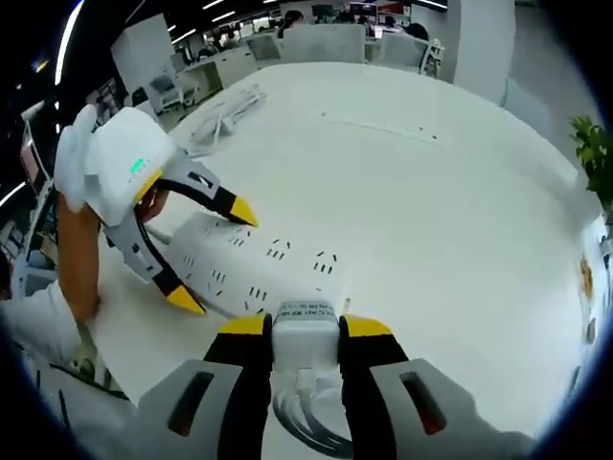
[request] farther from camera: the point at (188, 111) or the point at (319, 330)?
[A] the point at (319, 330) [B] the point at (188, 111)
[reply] B
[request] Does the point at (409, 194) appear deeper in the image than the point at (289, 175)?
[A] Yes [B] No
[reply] B
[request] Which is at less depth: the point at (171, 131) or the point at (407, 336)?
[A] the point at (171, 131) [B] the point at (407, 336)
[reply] B
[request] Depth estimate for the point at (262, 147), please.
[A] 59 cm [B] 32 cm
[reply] B
